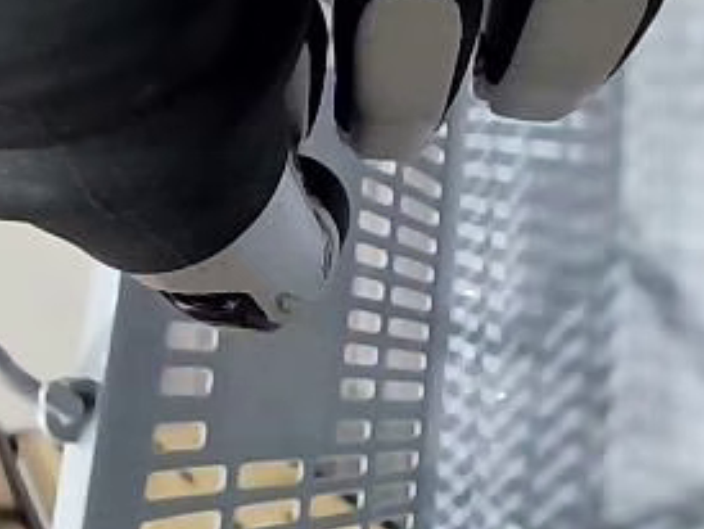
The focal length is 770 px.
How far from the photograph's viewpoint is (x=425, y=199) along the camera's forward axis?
0.342 meters

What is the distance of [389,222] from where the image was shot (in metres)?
0.324

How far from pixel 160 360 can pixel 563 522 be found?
0.570 ft

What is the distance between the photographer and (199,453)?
0.243m

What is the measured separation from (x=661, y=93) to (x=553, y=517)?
0.549ft

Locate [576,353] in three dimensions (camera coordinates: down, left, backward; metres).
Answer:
(0.034, -0.087, -0.318)

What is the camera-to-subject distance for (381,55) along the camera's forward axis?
0.339ft

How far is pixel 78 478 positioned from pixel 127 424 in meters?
0.020

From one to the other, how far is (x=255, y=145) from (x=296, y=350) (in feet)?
0.675

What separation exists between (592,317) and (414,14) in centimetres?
24.3

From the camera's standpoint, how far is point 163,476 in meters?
0.239

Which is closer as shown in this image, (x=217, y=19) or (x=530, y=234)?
(x=217, y=19)

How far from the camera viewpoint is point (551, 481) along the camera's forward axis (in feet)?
1.031

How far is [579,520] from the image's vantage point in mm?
308

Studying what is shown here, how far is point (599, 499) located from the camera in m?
0.306

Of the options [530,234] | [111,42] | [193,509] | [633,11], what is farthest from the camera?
[530,234]

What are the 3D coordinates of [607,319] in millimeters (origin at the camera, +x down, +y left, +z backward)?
(21, -97, -315)

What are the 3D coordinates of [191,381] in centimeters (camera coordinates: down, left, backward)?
(3.6, 5.0, -23.7)

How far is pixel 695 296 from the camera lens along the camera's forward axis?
304 mm

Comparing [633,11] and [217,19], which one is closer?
[217,19]

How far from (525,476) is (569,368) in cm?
4.6

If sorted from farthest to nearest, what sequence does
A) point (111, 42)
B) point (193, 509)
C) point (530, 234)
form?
point (530, 234) > point (193, 509) > point (111, 42)

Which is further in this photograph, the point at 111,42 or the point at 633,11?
the point at 633,11
